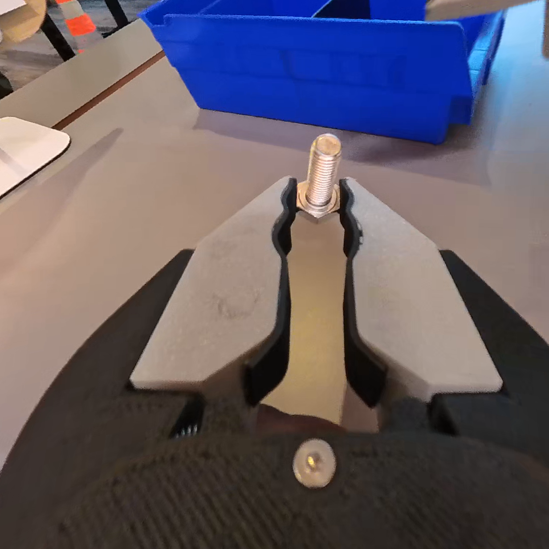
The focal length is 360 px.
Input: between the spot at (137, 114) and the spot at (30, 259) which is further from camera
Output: The spot at (137, 114).
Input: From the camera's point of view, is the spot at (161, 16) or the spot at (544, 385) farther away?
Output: The spot at (161, 16).
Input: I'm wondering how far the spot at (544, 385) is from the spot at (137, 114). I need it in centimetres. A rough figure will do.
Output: ~45 cm.
